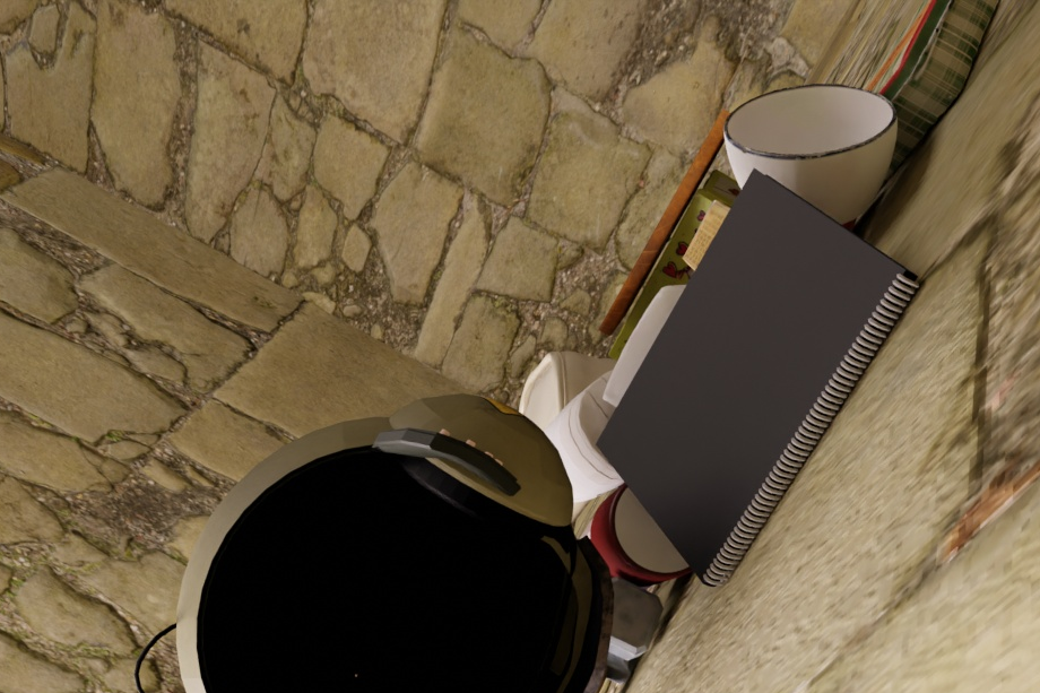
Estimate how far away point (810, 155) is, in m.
0.685
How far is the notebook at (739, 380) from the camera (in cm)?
61.1
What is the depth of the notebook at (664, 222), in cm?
104.6
